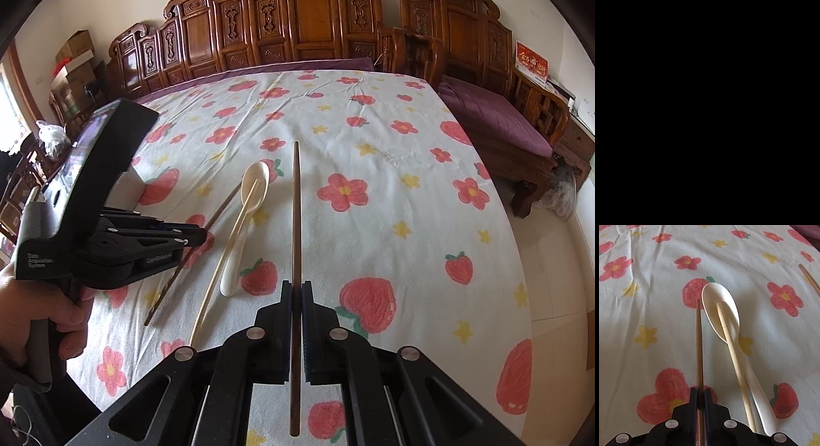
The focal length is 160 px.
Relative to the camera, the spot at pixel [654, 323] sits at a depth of 15.6 centimetres.
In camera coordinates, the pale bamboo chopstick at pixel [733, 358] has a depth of 14.1 centimetres.
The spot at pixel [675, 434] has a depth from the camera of 6.8 centimetres.
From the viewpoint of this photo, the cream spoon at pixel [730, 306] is 15.7 centimetres away.
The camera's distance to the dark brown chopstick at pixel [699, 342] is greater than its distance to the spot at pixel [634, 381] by 2.2 centimetres.
